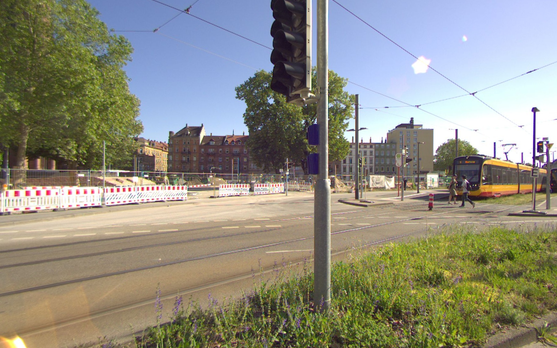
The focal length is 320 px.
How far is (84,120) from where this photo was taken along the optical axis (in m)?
26.9

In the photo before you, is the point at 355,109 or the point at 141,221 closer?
the point at 141,221

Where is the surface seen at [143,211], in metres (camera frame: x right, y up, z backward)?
(-6.17, -1.63, -14.38)

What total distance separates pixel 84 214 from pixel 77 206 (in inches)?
192

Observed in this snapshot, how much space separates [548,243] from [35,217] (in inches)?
592

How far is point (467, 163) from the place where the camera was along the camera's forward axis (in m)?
25.2

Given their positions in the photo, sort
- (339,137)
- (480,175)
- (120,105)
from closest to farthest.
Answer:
1. (480,175)
2. (120,105)
3. (339,137)

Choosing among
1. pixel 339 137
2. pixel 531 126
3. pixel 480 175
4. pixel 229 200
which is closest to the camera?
pixel 531 126

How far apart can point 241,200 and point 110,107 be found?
18.7 m

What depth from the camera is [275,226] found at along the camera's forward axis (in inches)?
376

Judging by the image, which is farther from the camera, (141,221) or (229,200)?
(229,200)

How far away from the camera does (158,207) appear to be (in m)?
16.5

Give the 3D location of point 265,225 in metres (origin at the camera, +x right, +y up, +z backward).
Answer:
(-0.40, -1.51, -9.68)

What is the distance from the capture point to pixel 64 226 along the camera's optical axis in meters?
9.67

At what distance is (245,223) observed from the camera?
1012cm

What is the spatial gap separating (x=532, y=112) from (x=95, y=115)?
32.9 metres

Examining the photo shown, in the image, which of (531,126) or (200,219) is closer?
(200,219)

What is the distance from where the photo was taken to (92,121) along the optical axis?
28349mm

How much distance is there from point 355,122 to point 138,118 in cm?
2936

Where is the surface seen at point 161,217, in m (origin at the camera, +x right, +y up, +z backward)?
(-4.28, -1.54, -11.51)

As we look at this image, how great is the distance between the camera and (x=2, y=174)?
54.5 m

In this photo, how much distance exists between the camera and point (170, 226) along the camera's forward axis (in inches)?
373

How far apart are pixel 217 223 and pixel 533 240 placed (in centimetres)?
773
